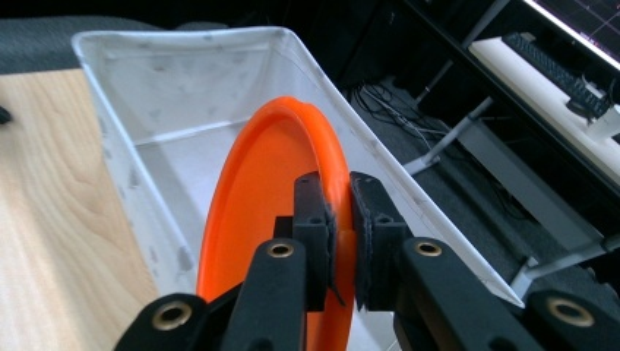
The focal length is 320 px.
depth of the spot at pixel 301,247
It's about 7.2 centimetres away.
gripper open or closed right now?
closed on an object
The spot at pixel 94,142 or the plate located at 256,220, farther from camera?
The spot at pixel 94,142 is the more distant one.
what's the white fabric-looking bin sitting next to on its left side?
It's next to a light wood surface.
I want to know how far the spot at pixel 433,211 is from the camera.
Roughly 37.3 centimetres from the viewpoint.
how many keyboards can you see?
one
